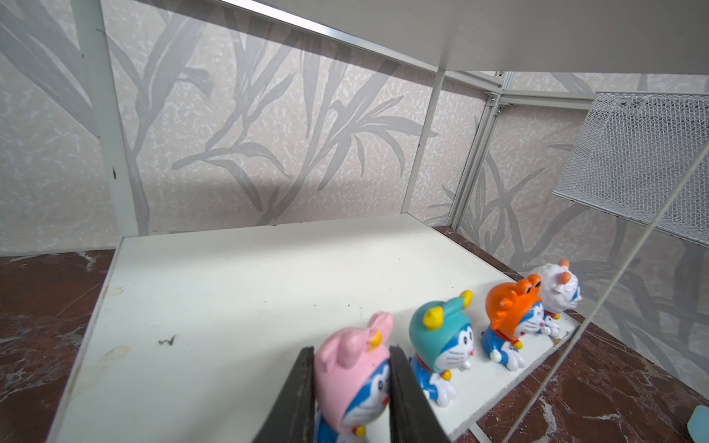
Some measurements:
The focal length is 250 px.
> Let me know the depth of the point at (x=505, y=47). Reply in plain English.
From the viewpoint of this photo, the point at (x=505, y=47) is 7.1 in away.
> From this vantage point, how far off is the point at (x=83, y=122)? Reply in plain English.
The camera is separated from the point at (x=83, y=122) by 14.7 in.
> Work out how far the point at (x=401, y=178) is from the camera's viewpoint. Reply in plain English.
In camera coordinates, the point at (x=401, y=178) has a depth of 27.1 in.
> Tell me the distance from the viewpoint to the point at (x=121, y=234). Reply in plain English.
Along the camera's viewing axis, the point at (x=121, y=234) is 7.3 in out.
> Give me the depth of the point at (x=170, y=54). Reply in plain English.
In camera coordinates, the point at (x=170, y=54) has a depth of 15.2 in.
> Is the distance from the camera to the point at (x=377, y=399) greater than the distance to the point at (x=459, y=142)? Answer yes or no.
No.
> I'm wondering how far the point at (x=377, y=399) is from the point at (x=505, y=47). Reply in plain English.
The point at (x=505, y=47) and the point at (x=377, y=399) sit about 8.7 in from each other.
